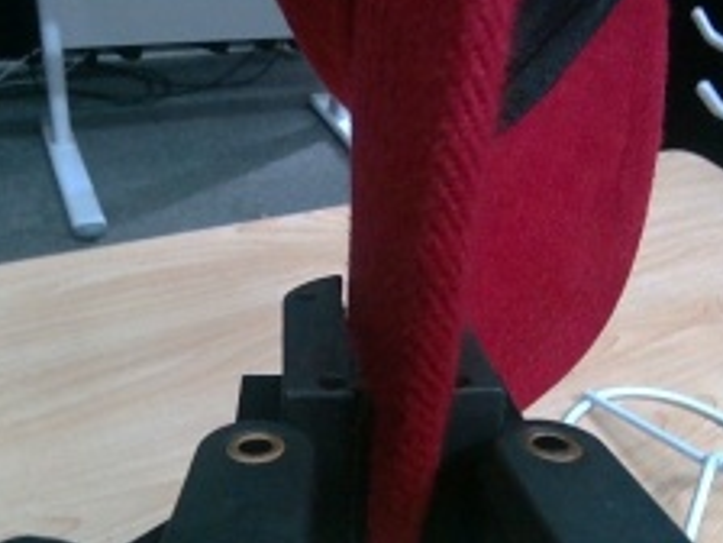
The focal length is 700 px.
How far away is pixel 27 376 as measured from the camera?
353mm

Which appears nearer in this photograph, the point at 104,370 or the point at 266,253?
the point at 104,370

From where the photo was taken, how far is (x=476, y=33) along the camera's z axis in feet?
0.22

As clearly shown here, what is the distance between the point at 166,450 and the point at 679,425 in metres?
0.29

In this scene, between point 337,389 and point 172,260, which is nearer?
point 337,389

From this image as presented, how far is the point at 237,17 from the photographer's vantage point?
1.67 metres

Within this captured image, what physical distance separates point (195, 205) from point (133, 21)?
434 millimetres

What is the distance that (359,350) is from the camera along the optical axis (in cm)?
8.7

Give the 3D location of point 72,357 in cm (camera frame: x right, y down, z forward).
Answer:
(-15.9, 4.7, 37.0)

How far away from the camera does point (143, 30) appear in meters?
1.59

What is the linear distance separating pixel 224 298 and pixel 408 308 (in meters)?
0.37

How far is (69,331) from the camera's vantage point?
38.5 cm

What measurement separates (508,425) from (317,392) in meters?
0.02

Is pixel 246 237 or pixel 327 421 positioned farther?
pixel 246 237

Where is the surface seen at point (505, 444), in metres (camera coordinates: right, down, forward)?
(0.015, 0.019, 0.077)

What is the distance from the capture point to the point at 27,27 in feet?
6.15

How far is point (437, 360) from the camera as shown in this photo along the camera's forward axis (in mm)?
77

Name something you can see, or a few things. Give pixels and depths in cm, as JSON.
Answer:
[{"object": "red brim", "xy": [417, 247], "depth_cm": 7.3}]
